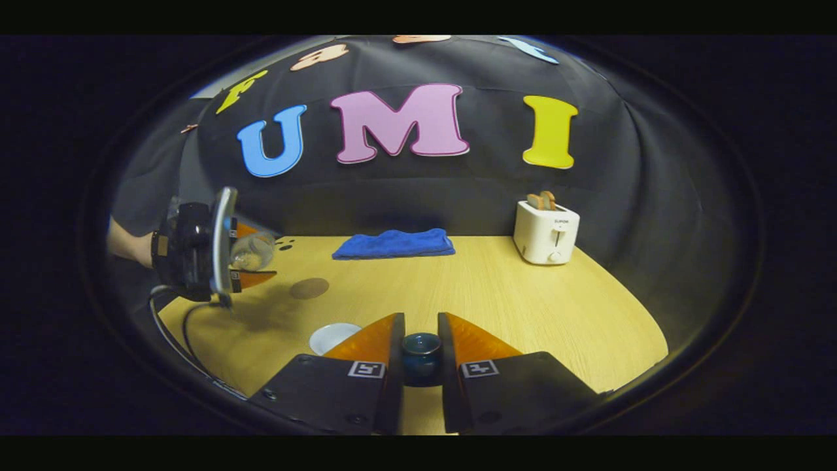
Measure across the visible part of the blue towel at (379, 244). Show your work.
Physical size ~ 34.2 cm
Opposite edges: (341, 246), (450, 241)
Apparent size = sqrt((450 - 341)**2 + (246 - 241)**2) = 109 px
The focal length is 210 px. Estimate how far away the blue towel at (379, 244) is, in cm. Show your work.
Distance from the camera = focal length * physical size / apparent size = 210 * 34.2 / 109 = 65.9 cm
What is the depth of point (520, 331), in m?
0.289
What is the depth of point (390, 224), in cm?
68.6
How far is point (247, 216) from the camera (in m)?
0.688
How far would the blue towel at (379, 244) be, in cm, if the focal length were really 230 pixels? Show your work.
Distance from the camera = focal length * physical size / apparent size = 230 * 34.2 / 109 = 72.2 cm
